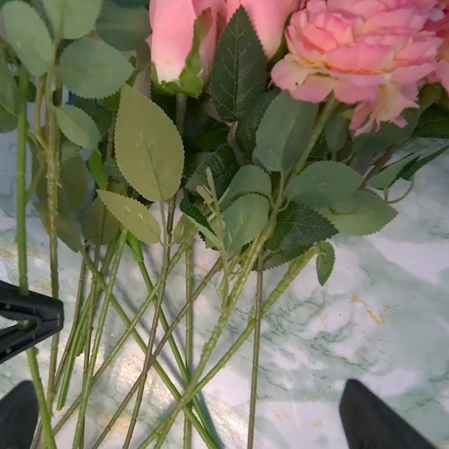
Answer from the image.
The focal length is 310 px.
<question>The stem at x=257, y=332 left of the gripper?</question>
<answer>no</answer>
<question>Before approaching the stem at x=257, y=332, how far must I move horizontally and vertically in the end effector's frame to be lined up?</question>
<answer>right by 5.6cm and down by 8.6cm</answer>
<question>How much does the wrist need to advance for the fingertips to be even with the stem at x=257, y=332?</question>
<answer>~11.2cm</answer>
